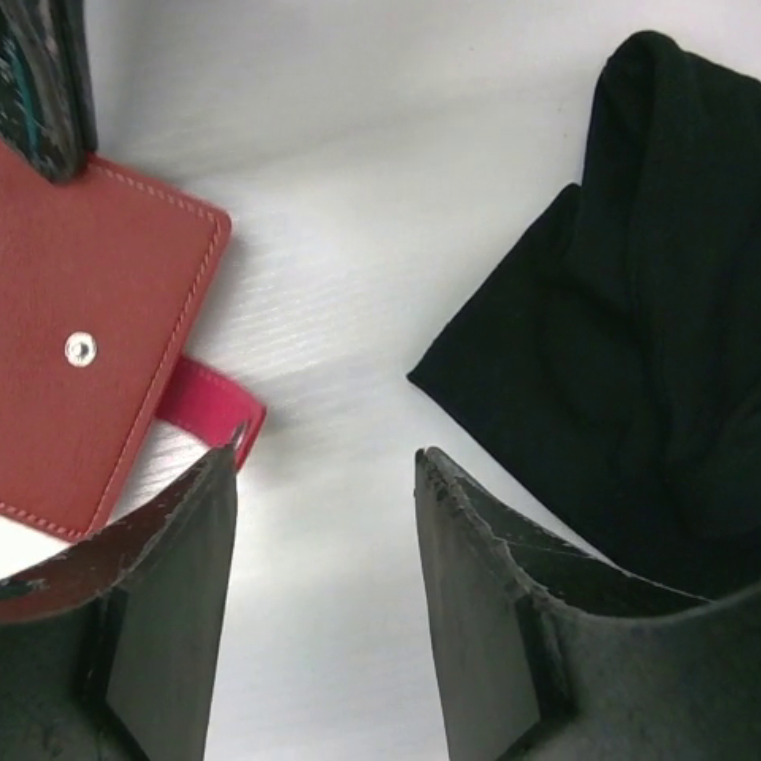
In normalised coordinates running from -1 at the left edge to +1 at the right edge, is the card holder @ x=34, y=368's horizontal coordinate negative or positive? negative
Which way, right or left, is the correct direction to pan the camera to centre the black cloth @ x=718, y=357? right
